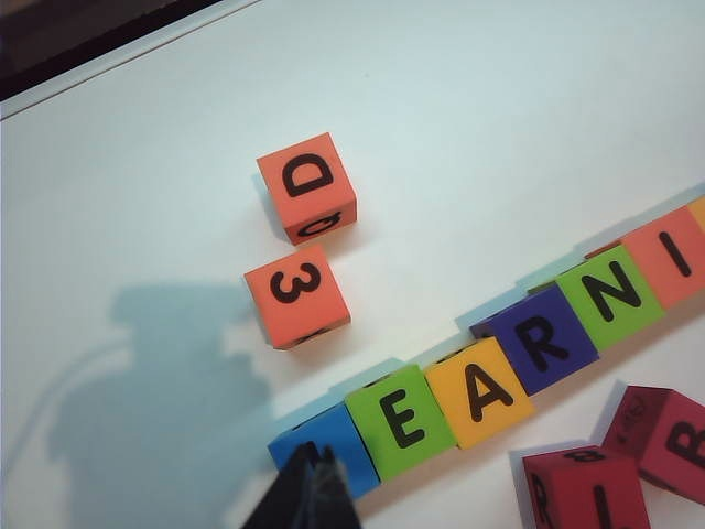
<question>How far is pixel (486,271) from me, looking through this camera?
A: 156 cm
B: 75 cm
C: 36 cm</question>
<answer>C</answer>
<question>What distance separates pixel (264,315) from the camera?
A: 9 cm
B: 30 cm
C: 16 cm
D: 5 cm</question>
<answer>B</answer>
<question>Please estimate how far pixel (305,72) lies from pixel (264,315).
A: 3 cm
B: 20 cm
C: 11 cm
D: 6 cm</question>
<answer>B</answer>
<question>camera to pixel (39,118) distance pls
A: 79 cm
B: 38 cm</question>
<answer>B</answer>
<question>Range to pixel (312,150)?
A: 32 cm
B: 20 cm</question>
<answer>A</answer>
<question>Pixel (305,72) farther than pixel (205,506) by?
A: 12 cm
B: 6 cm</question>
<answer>B</answer>
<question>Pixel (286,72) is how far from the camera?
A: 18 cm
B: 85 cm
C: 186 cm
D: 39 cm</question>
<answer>D</answer>
